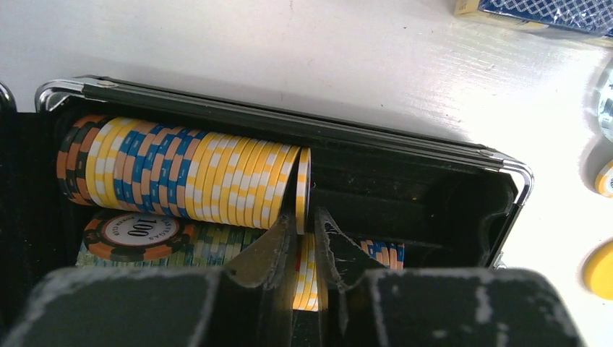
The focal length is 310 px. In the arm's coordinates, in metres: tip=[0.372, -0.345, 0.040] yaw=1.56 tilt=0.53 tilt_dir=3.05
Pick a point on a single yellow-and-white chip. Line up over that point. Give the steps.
Single yellow-and-white chip: at (303, 181)
Where the gripper would land: (303, 189)
Error right in the picture ≈ -0.001 m
Error up in the picture ≈ 0.020 m
Picture right, in the arm's axes = (cos(yaw), sin(yaw)) = (cos(1.56), sin(1.56)) = (0.011, 1.000)
Picture up, in the arm's axes = (-sin(yaw), cos(yaw)) = (-1.000, 0.011)
Move = error right * picture right + error up * picture up = -0.001 * (0.011, 1.000) + 0.020 * (-1.000, 0.011) = (-0.020, -0.001) m
New position = tip + move = (0.372, -0.345) + (-0.020, -0.001) = (0.352, -0.346) m
Length of the move = sqrt((-0.020)^2 + (-0.001)^2) = 0.02002 m
Lined up to begin with (within 0.02 m)? 0.02002 >= 0.02, so no
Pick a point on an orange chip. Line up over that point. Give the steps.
Orange chip: at (137, 231)
Where the gripper would land: (303, 189)
Error right in the picture ≈ -0.068 m
Error up in the picture ≈ 0.004 m
Picture right, in the arm's axes = (cos(yaw), sin(yaw)) = (cos(1.56), sin(1.56)) = (0.011, 1.000)
Picture up, in the arm's axes = (-sin(yaw), cos(yaw)) = (-1.000, 0.011)
Move = error right * picture right + error up * picture up = -0.068 * (0.011, 1.000) + 0.004 * (-1.000, 0.011) = (-0.005, -0.068) m
New position = tip + move = (0.372, -0.345) + (-0.005, -0.068) = (0.367, -0.413) m
Length of the move = sqrt((-0.005)^2 + (-0.068)^2) = 0.068 m
Lined up to begin with (within 0.02 m)? 0.068 >= 0.02, so no
